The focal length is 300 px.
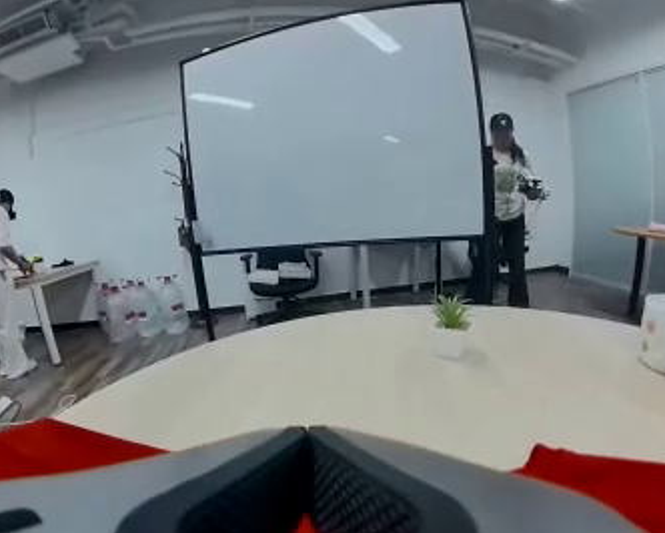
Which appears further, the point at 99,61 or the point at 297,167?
the point at 99,61

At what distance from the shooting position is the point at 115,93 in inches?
97.21

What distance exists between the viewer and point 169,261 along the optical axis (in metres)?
2.796

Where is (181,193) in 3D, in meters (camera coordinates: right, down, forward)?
(-1.486, -0.739, 2.739)

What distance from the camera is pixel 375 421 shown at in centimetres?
29.8

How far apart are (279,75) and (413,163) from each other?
620 millimetres

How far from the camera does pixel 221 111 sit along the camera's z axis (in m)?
1.138

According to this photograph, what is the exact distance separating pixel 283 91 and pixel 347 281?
232.8cm

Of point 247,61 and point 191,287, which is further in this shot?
point 191,287

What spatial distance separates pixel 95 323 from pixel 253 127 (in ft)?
9.966

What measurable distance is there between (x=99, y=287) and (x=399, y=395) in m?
3.290

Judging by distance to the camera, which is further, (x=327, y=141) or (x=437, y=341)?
(x=327, y=141)

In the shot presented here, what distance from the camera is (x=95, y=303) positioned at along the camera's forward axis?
2699mm

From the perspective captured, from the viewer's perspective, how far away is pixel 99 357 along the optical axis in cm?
204.3

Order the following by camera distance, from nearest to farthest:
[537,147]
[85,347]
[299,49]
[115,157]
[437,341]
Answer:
[437,341] < [299,49] < [85,347] < [115,157] < [537,147]

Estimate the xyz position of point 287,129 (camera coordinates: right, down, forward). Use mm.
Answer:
(-169, -533, 1106)

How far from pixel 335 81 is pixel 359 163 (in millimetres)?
325

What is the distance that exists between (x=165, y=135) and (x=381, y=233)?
8.767ft

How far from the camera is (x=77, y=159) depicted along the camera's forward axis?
2.477 metres

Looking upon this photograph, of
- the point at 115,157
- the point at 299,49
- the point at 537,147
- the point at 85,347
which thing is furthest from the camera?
the point at 537,147

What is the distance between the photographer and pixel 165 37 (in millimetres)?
2132

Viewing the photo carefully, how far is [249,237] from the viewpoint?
1232 mm

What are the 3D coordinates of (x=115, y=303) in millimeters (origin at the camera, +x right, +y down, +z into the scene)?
(-1962, 323, 2326)
